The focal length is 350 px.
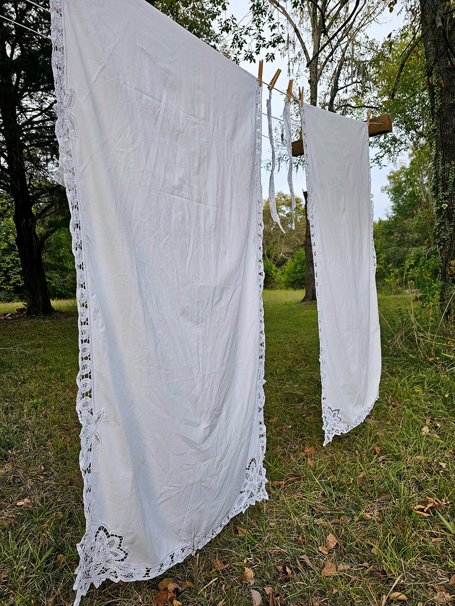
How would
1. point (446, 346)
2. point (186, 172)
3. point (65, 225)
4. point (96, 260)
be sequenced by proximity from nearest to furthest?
point (96, 260) → point (186, 172) → point (446, 346) → point (65, 225)

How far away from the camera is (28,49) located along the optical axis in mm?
4559

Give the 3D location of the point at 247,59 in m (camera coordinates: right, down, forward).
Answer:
(0.33, -4.08, 5.90)

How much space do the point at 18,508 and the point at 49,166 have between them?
5.62m

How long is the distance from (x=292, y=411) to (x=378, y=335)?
93 cm

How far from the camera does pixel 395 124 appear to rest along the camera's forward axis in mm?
8461

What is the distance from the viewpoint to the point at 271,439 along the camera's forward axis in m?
2.54

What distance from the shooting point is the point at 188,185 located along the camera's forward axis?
57.6 inches

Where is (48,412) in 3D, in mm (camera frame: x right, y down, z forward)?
(-1454, 888, 2854)

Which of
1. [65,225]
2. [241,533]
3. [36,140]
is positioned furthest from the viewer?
[65,225]

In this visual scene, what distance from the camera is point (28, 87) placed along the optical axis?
15.7 feet

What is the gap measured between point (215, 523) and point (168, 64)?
1.96m

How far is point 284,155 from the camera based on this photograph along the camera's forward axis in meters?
9.33

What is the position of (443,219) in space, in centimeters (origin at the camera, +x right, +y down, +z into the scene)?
(220, -84, 358)

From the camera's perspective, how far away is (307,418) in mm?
2816

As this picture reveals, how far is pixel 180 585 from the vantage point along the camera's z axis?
4.80 ft

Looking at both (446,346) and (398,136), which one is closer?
(446,346)

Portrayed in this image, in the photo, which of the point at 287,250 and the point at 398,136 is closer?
the point at 398,136

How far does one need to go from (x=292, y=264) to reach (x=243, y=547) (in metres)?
16.8

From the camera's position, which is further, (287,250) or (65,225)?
(287,250)

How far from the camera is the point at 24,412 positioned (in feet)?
9.20

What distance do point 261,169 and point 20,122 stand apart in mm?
5077

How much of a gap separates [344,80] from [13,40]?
6.69 m
